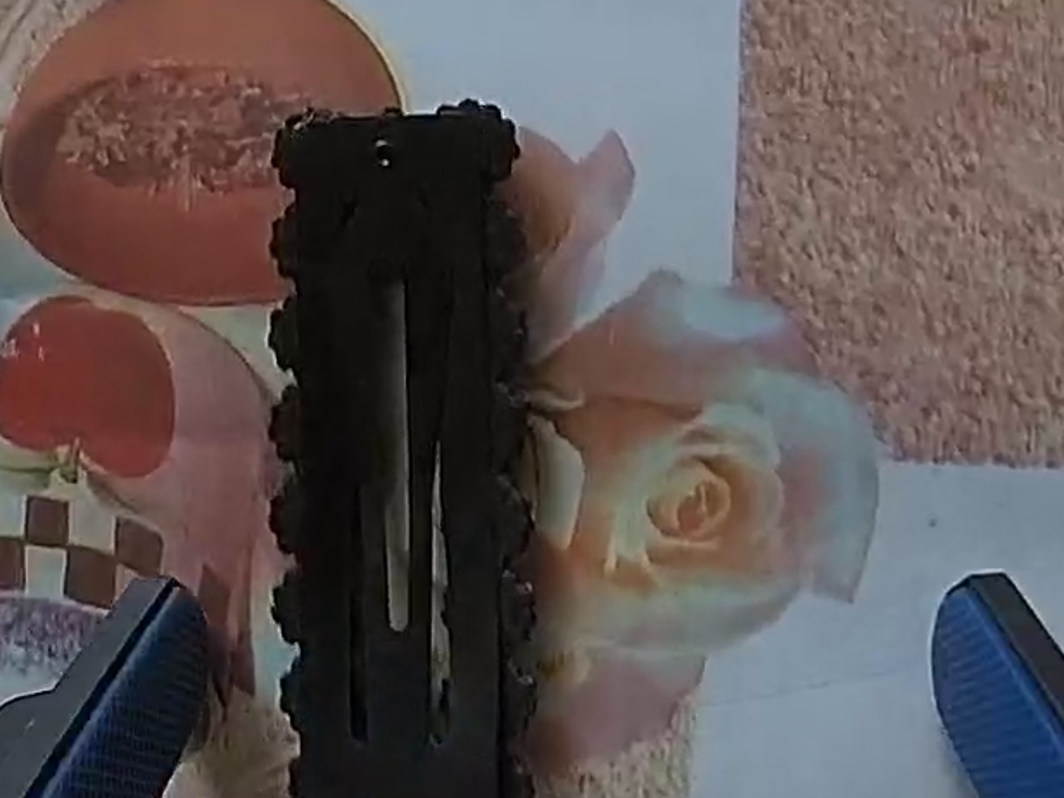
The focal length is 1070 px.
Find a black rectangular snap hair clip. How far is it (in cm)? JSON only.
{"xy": [406, 468], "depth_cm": 11.4}
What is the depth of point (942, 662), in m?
0.11
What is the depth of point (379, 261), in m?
0.11
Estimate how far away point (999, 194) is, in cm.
12.1
